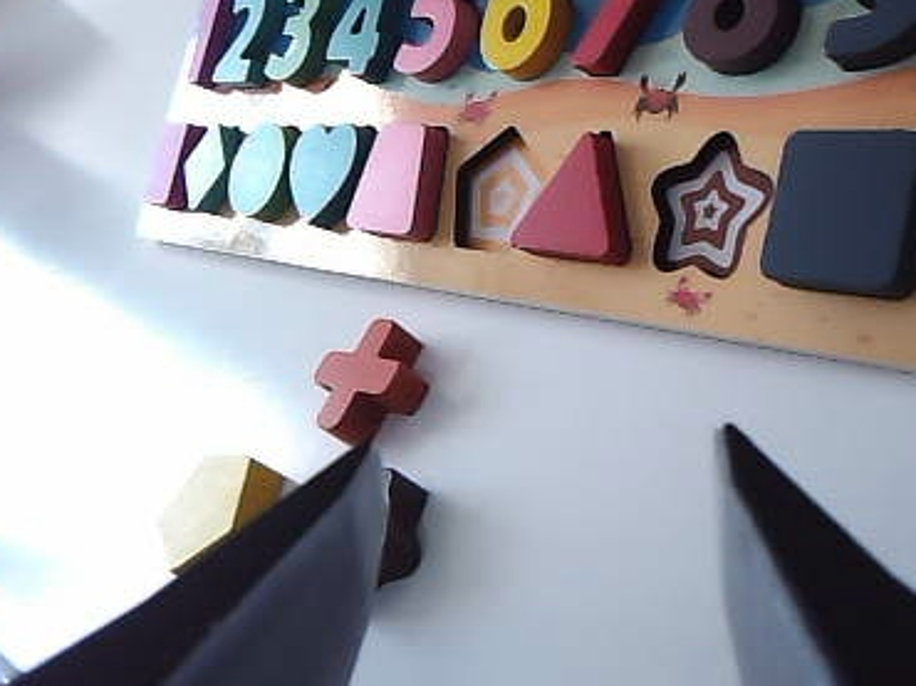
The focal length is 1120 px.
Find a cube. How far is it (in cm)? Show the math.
Position in the image: (850, 211)
Edge pixels: (834, 294), (868, 129)
Size in the image = √((868 − 834)² + (294 − 129)²) = 168 px
Real size ≈ 3.4 cm
Distance from the camera = focal length × real size / size in the image = 1120 × 3.4 / 168 = 22.7 cm
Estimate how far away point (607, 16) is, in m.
0.281
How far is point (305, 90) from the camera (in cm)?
38.2
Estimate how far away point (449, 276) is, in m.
0.307
